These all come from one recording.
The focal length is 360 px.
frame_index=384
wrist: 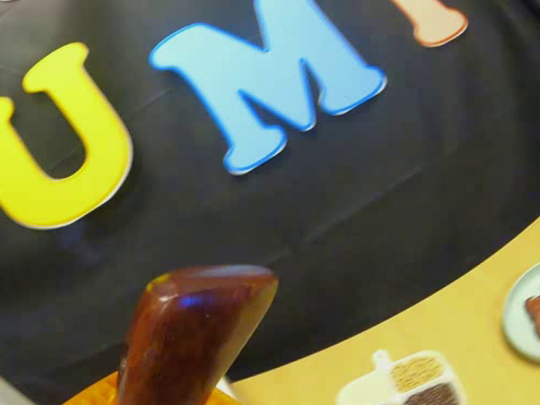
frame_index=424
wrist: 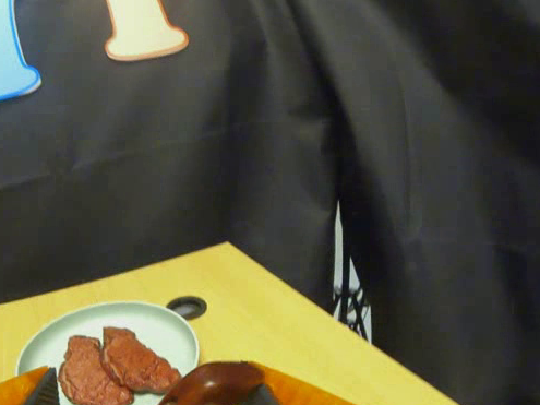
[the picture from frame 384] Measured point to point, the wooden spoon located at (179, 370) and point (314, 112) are 22.7 inches apart.
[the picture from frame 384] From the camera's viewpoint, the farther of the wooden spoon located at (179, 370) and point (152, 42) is point (152, 42).
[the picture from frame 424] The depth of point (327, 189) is 30.5 inches.
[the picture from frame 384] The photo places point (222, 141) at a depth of 22.6 inches.
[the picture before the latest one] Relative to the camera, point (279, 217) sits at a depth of 23.5 inches.
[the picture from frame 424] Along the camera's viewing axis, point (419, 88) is 25.7 inches out.
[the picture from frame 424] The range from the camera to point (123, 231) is 23.2 inches.
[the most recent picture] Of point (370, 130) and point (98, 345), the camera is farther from point (370, 130).
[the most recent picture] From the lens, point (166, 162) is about 24.2 inches away.
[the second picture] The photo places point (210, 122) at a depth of 25.8 inches.
